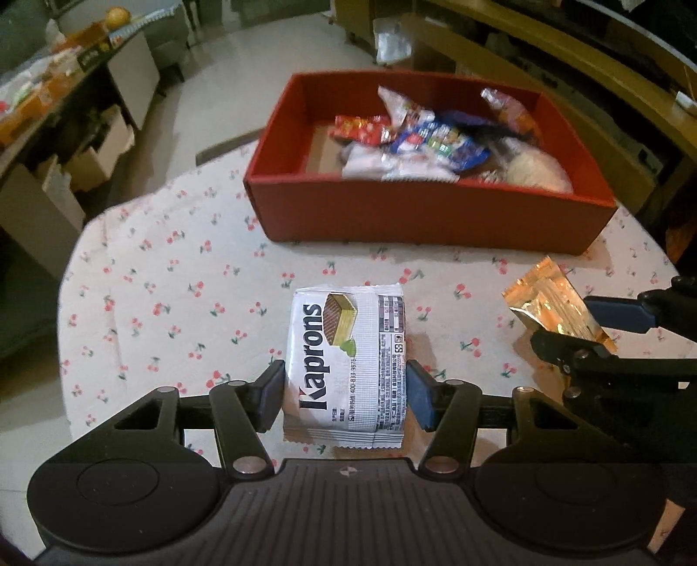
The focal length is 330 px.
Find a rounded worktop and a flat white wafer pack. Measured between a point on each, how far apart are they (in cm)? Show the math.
Rounded worktop: pixel (174, 279), depth ~ 25.1 cm
Flat white wafer pack: pixel (344, 362), depth ~ 14.7 cm
Offset in the image plane ~ 15.3 cm
Depth offset = 25.1 - 14.7 = 10.4 cm
Straight-line distance = sqrt(offset in the image plane**2 + depth offset**2) = sqrt(15.3**2 + 10.4**2) = 18.5 cm
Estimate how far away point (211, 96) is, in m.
1.049
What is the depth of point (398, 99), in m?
0.289
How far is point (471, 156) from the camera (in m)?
0.247
